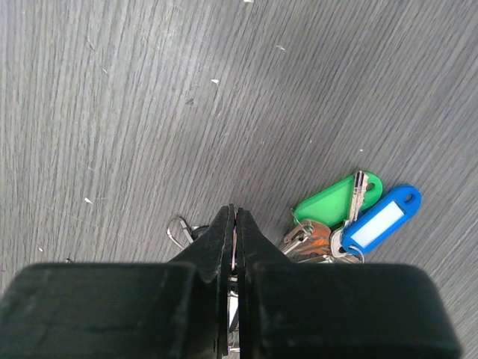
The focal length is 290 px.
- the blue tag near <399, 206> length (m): 0.049
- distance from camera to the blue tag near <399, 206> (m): 0.151
